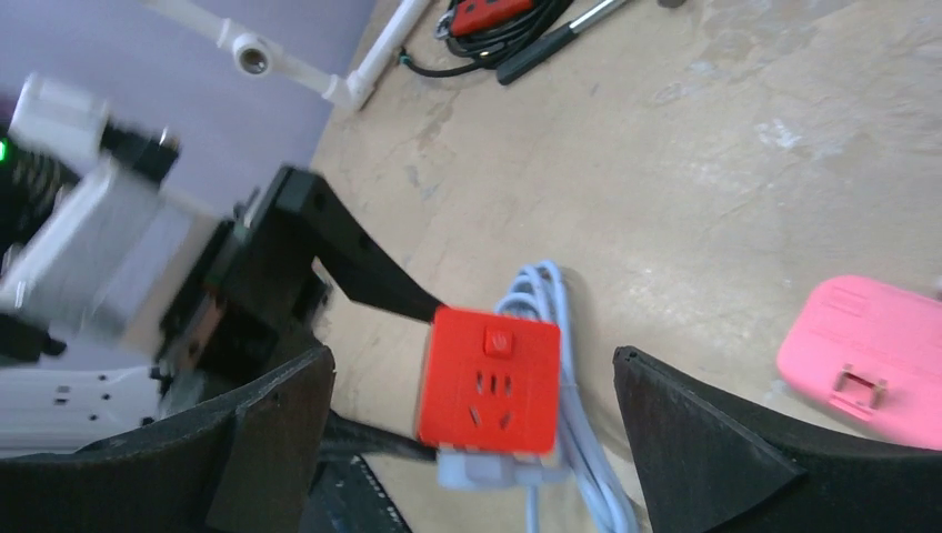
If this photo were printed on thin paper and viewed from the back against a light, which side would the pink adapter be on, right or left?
Left
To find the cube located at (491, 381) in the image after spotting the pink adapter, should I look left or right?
Left
